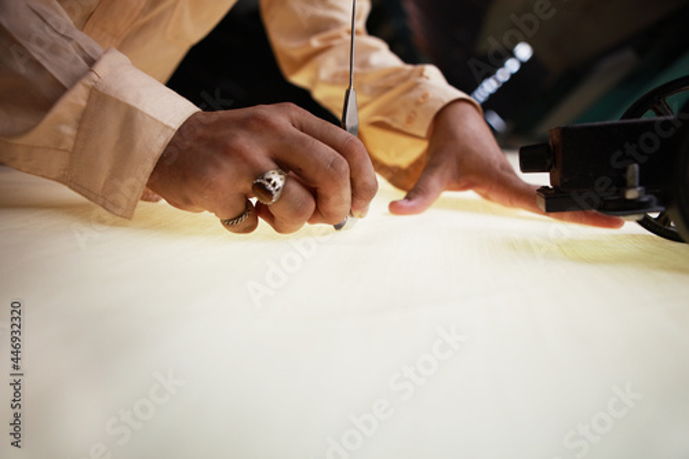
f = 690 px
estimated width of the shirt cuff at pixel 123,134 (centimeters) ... 6.7
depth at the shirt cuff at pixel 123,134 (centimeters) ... 51.5
